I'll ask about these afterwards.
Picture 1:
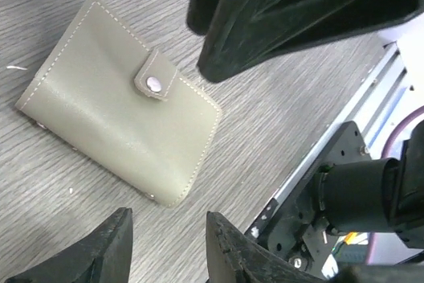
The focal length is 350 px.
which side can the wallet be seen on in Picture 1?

Left

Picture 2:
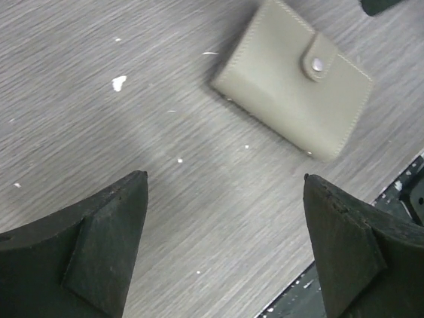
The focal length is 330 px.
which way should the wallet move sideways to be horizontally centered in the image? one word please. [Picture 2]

Left

